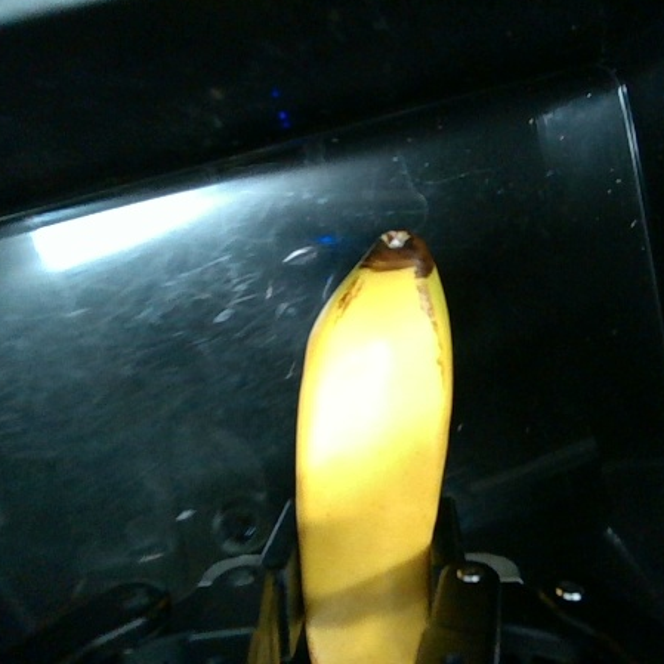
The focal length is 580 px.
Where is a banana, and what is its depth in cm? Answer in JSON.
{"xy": [374, 411], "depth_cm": 12.8}
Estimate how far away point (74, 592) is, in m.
0.186
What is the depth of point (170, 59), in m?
0.099
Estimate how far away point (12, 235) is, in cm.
16.2
